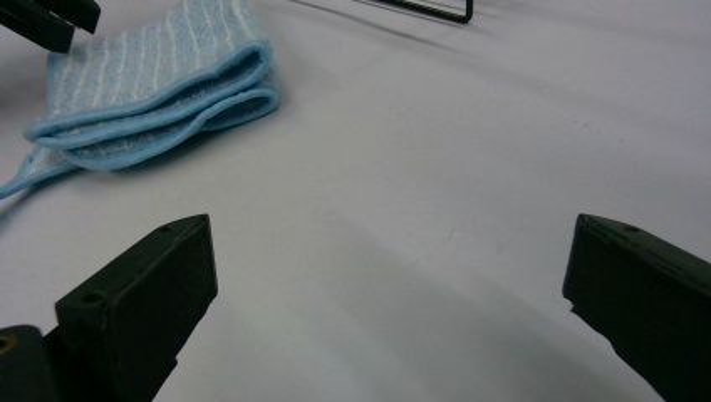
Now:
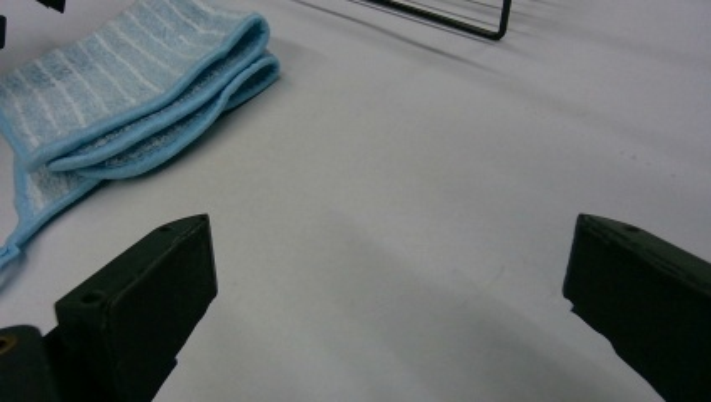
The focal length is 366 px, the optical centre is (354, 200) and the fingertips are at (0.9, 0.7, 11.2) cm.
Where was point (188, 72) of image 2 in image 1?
[172, 85]
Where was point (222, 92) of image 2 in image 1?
[198, 115]
